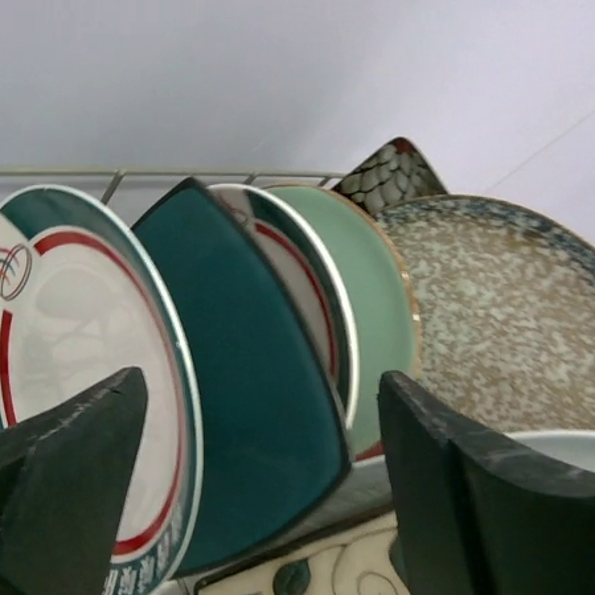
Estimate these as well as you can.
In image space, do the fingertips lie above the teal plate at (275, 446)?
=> yes
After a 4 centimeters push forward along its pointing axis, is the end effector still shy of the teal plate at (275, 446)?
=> no
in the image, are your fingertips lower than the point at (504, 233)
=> yes
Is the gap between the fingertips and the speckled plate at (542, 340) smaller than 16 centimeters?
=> no
